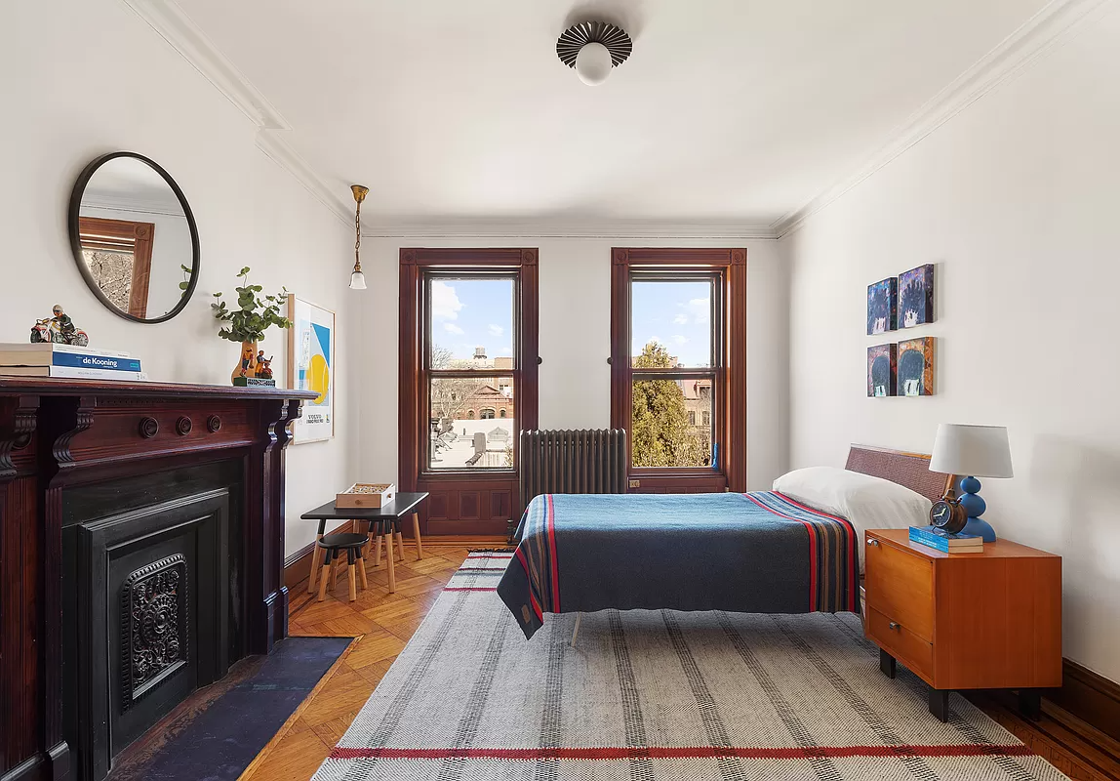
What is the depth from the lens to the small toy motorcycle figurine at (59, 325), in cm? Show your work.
Opposite edges: (30, 337), (88, 337)
Real size across the line of sight ~ 17.1 cm
Size in pixels = 88 - 30 = 58 px
Focal length ~ 560 px
Distance from the camera = focal length * real size / size in pixels = 560 * 17.1 / 58 = 165.1 cm
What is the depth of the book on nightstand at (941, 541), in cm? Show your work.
Opposite edges: (908, 532), (983, 549)
Real size across the line of sight ~ 29.7 cm
Size in pixels = sqrt((983 - 908)**2 + (549 - 532)**2) = 77 px
Distance from the camera = focal length * real size / size in pixels = 560 * 29.7 / 77 = 216.0 cm
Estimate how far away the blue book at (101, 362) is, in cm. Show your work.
Opposite edges: (51, 357), (140, 364)
Real size across the line of sight ~ 26.4 cm
Size in pixels = sqrt((140 - 51)**2 + (364 - 357)**2) = 89 px
Distance from the camera = focal length * real size / size in pixels = 560 * 26.4 / 89 = 166.1 cm
